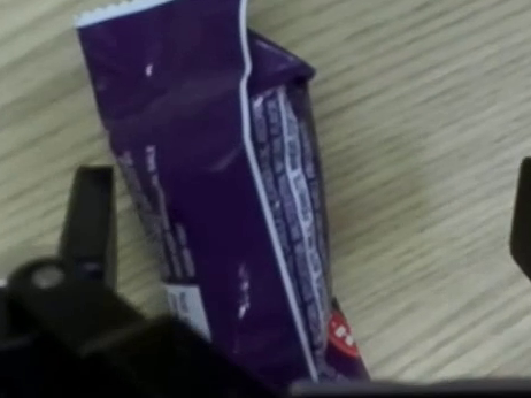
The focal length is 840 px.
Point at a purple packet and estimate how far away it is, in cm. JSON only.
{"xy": [197, 81], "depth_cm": 15.8}
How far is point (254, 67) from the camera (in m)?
0.157
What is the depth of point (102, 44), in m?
0.171
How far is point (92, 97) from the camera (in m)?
0.181
